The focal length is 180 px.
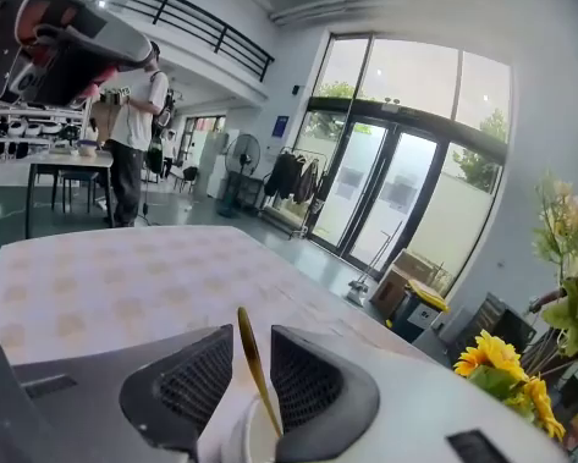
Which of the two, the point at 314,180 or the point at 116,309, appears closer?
the point at 116,309

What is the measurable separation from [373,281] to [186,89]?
5.647m

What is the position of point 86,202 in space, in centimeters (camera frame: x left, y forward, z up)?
(262.9, 150.5, 42.7)

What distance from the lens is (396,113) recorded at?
250.0 centimetres

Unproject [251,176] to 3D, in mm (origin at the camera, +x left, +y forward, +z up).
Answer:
(769, 3714, 1165)

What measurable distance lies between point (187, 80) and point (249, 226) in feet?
10.753

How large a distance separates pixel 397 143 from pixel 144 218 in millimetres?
3809

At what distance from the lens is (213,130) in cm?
463.1

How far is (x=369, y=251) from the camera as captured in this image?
292.9 cm

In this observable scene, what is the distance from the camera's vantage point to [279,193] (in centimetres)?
329.5

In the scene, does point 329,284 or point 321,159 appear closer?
point 329,284

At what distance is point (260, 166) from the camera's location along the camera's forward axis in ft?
12.147

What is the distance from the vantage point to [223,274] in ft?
1.272

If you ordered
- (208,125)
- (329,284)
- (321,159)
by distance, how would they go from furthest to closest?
(208,125), (321,159), (329,284)

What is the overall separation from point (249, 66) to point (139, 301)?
4643 millimetres

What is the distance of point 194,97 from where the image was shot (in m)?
3.992

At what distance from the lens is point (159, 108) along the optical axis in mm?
1062

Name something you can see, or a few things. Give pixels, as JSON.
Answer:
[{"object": "sunflowers", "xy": [494, 357]}, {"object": "gold spoon", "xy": [254, 370]}]
